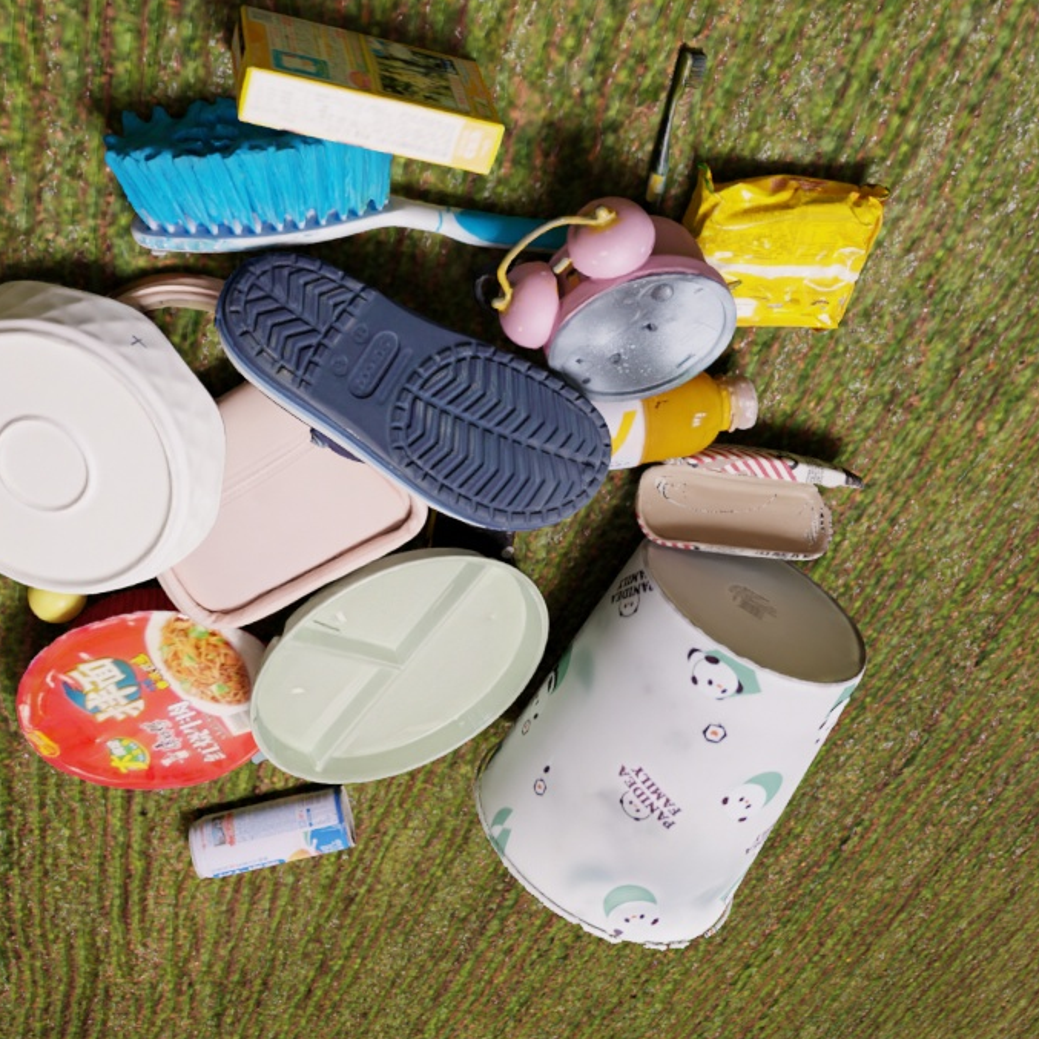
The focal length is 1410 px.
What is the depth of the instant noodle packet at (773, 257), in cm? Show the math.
Opposite edges: (682, 219), (883, 218)
True size across the view ≈ 12.9 cm
Size in the image = √((883 - 682)² + (219 - 218)²) = 201 px
Depth = focal length · true size / size in the image = 1410 · 12.9 / 201 = 90.5 cm
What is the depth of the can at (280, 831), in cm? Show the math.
Opposite edges: (190, 852), (351, 815)
True size across the view ≈ 14.1 cm
Size in the image = √((351 - 190)² + (852 - 815)²) = 165 px
Depth = focal length · true size / size in the image = 1410 · 14.1 / 165 = 120.5 cm
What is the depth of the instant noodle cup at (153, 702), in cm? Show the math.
Opposite edges: (16, 689), (250, 689)
True size across the view ≈ 17.4 cm
Size in the image = 250 - 16 = 234 px
Depth = focal length · true size / size in the image = 1410 · 17.4 / 234 = 104.8 cm
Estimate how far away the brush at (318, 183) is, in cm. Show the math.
Opposite edges: (132, 221), (542, 221)
True size across the view ≈ 24.1 cm
Size in the image = 542 - 132 = 410 px
Depth = focal length · true size / size in the image = 1410 · 24.1 / 410 = 82.9 cm
